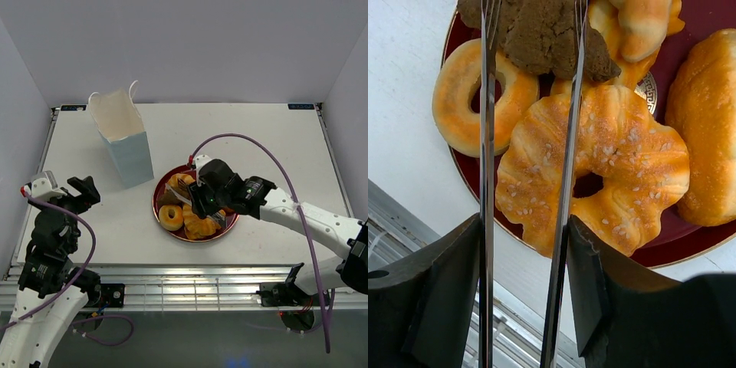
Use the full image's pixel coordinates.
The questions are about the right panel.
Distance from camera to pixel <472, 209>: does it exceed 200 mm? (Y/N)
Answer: Y
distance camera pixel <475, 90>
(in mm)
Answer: approx. 242 mm
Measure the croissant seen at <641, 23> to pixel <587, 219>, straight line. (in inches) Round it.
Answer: approx. 6 in
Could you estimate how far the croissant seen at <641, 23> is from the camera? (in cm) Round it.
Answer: approx. 20 cm
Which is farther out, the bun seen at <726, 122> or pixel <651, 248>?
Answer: pixel <651, 248>
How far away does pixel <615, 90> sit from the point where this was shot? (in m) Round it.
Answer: approx. 0.21 m
